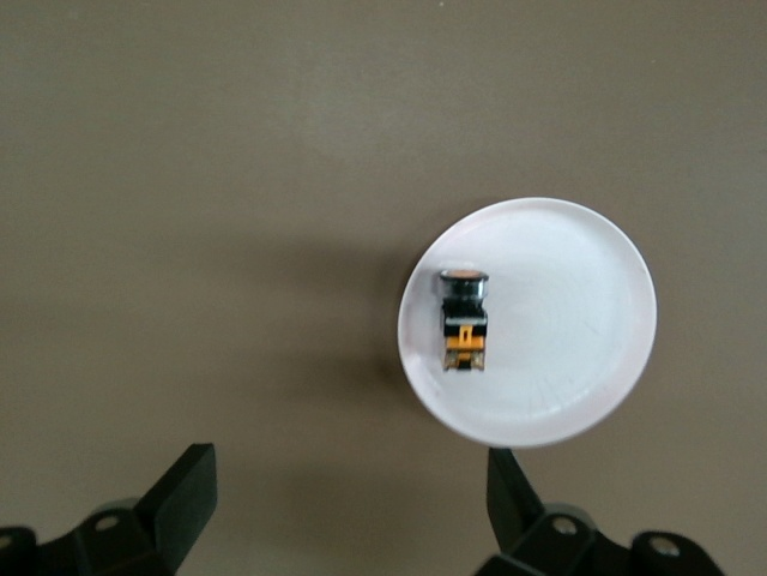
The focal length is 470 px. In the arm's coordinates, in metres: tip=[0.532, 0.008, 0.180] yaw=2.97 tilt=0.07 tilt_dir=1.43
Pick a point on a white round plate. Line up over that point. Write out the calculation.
White round plate: pixel (568, 305)
Spot straight below the gripper: (368, 322)
Gap right in the image ~ 0.147 m
Gap up in the image ~ 0.013 m
Image right, in the arm's axes = (cos(yaw), sin(yaw)) = (cos(2.97), sin(2.97)) = (-0.985, 0.171)
Image up, in the arm's axes = (-sin(yaw), cos(yaw)) = (-0.171, -0.985)
Move = gap right * image right + gap up * image up = 0.147 * (-0.985, 0.171) + 0.013 * (-0.171, -0.985) = (-0.147, 0.012) m
Target = tip + move = (0.532, 0.008) + (-0.147, 0.012) = (0.385, 0.020) m
Length of the move = sqrt((-0.147)**2 + 0.012**2) = 0.147 m
Lined up before the move (within 0.02 m)? 0.147 >= 0.02, so no
